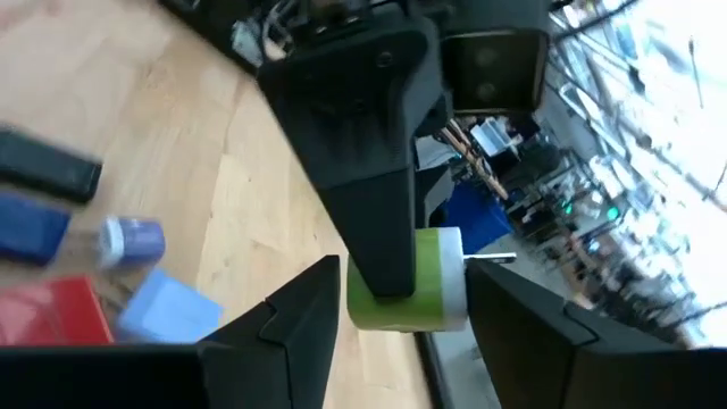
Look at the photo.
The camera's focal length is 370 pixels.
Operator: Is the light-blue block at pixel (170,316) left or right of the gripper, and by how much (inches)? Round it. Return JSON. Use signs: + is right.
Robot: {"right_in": -5}
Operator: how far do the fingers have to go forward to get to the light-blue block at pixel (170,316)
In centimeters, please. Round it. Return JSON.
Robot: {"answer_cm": 9}
